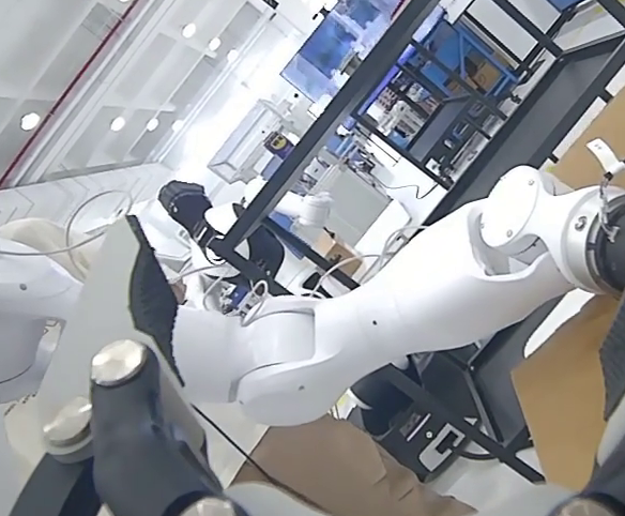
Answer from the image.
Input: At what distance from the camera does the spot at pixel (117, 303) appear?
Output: 4.0 in
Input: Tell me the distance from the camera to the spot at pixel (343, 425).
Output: 38.4 in
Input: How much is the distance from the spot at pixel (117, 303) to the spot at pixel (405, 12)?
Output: 32.4 in
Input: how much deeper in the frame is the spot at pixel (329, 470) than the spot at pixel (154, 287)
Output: 32.8 in
